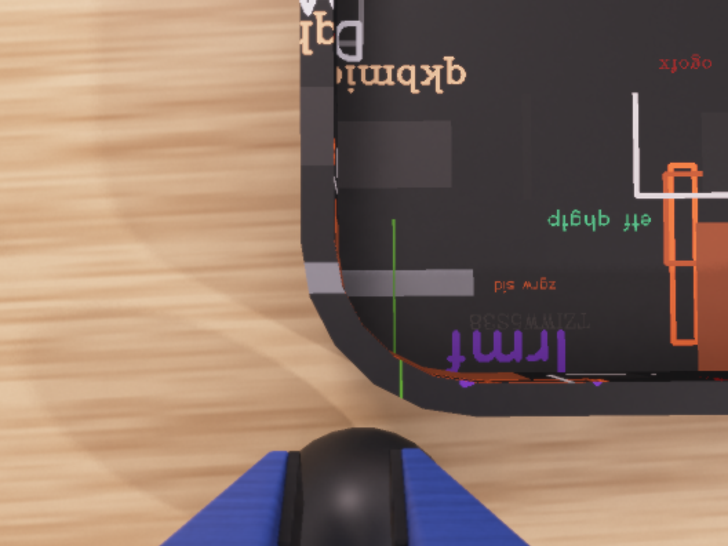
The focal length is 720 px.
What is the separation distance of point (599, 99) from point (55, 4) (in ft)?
0.454

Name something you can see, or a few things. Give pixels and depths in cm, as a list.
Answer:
- tray (588, 166): 17.9 cm
- ball (349, 532): 13.5 cm

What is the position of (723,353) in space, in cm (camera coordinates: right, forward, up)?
(8.9, 17.6, -2.0)

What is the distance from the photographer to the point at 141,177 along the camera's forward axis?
0.181 meters

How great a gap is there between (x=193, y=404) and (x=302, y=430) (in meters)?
0.028

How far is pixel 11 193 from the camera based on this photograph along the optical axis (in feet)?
0.593

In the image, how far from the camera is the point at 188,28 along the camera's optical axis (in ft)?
0.602

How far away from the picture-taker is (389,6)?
181 millimetres

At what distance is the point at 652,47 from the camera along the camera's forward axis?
18.1 cm

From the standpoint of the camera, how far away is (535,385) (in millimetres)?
149

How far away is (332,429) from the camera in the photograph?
0.178m

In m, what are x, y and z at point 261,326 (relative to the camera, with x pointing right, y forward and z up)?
(-0.026, 0.179, -0.013)

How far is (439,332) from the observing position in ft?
0.578

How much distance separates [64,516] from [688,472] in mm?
156
